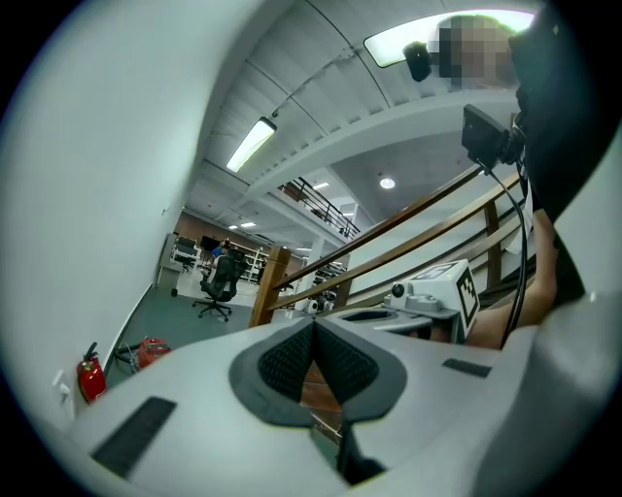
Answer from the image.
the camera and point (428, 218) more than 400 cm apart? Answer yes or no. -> No.
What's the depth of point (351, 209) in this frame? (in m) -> It's about 6.150 m away.
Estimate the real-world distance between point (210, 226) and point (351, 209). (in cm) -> roughly 623.6 cm
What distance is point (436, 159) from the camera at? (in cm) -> Approximately 268.8 cm.
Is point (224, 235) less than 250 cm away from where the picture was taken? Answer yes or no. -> No.
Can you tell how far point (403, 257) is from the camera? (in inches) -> I'd say 77.3 in.
